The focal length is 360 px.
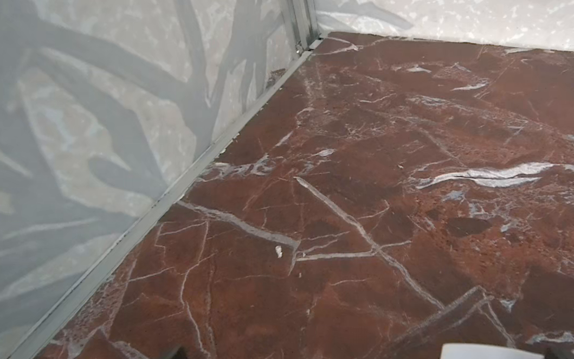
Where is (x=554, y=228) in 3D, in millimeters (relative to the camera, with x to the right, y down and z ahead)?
(165, 29, 197)

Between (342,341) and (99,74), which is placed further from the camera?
(99,74)

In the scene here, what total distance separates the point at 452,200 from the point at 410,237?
41 millimetres

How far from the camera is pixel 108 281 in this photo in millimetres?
264

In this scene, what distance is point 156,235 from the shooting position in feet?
0.923

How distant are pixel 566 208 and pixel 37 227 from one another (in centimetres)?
36.7

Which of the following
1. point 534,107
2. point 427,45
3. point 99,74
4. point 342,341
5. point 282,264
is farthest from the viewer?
point 427,45

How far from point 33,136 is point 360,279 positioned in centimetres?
24.1

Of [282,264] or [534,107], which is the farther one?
[534,107]

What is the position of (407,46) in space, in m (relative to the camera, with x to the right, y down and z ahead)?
(0.136, -0.139, 0.384)

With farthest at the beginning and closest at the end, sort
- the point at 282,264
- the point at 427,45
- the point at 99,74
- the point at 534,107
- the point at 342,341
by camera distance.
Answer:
the point at 427,45 → the point at 99,74 → the point at 534,107 → the point at 282,264 → the point at 342,341

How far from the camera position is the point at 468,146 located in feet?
0.858

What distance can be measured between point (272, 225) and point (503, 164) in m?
0.171

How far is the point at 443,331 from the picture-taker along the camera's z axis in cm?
17.9

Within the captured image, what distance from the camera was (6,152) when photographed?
0.283m

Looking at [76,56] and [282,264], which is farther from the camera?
[76,56]

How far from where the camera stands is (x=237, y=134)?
0.348 m

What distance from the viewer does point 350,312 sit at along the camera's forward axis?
201 millimetres

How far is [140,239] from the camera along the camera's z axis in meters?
0.282

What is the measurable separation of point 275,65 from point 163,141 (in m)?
0.185

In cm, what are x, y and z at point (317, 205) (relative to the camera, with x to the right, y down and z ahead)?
(2.4, 1.7, 26.1)

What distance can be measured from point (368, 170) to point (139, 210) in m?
0.217

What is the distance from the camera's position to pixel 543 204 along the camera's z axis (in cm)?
20.9
